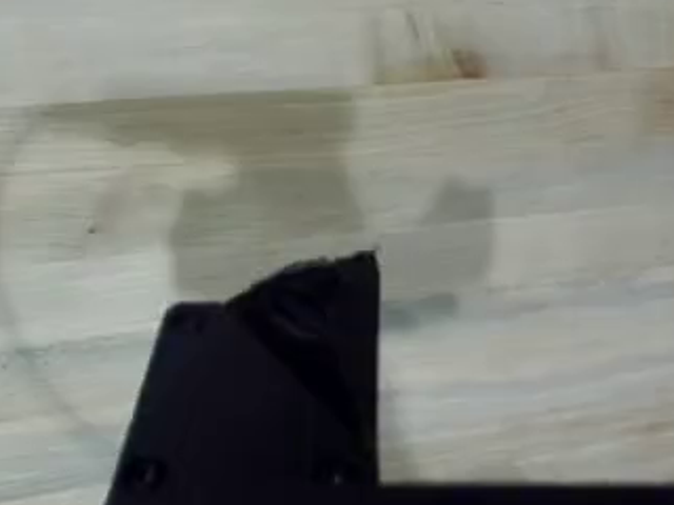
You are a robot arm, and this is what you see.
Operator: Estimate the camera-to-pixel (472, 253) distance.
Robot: 0.500 m
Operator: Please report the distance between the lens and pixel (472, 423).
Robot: 0.513 m
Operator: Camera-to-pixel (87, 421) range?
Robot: 0.475 m
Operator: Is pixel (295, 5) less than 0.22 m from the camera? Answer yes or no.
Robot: no
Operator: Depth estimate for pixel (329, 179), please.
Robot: 0.480 m
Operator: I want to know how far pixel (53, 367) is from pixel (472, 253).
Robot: 0.267 m
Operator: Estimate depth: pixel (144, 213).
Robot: 0.465 m
